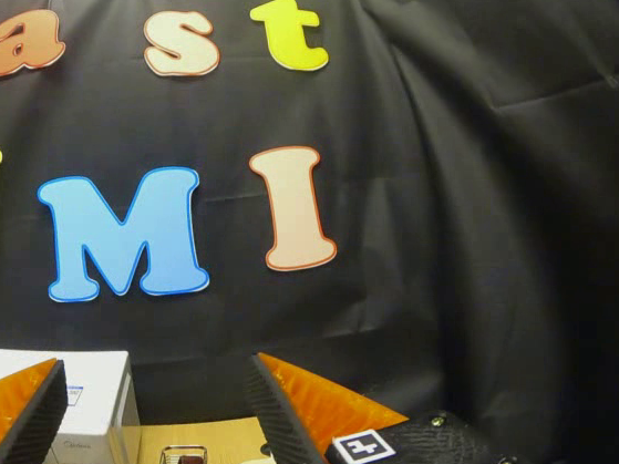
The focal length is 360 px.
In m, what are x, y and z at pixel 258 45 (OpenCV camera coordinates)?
(-0.088, -0.548, 0.817)

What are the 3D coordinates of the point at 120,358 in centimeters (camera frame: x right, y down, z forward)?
(-32.3, 27.4, 54.6)

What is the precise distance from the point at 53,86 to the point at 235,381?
35.60 inches

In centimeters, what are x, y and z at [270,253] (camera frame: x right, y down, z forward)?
(-8.7, 5.3, 80.1)

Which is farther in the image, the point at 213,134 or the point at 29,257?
the point at 213,134

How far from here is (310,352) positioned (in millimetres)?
829

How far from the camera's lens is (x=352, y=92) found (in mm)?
890

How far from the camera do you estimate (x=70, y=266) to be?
622mm

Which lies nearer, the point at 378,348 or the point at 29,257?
the point at 29,257

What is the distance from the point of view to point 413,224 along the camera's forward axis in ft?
2.860

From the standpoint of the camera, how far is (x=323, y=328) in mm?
843

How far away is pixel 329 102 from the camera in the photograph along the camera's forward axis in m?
0.871

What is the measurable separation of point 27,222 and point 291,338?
679 millimetres

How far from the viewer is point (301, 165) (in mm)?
837

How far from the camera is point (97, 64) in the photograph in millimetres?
637

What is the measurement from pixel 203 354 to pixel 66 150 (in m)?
0.613

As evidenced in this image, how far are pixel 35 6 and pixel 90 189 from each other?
65.0 cm

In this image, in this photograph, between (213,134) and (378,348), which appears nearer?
(213,134)

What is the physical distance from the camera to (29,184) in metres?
0.574

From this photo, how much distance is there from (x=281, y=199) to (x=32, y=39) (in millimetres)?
782

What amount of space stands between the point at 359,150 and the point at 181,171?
44.8cm
